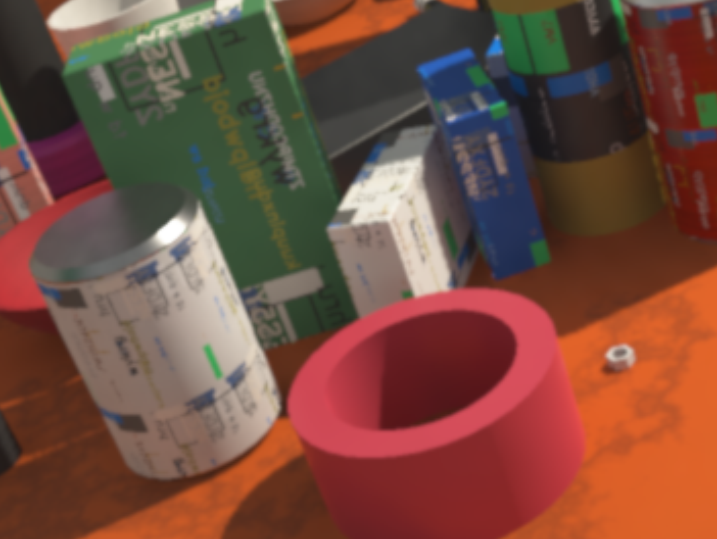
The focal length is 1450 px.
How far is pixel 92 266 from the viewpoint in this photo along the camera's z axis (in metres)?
0.567

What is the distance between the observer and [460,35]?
86.0 cm

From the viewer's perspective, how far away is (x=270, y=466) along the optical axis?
1.996 ft

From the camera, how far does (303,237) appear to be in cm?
66.4

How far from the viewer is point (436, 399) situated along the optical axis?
1.969ft

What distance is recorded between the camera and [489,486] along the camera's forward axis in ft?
1.682

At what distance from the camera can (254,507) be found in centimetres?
58.7

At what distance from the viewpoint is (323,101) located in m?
0.839

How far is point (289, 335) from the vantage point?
2.258 feet
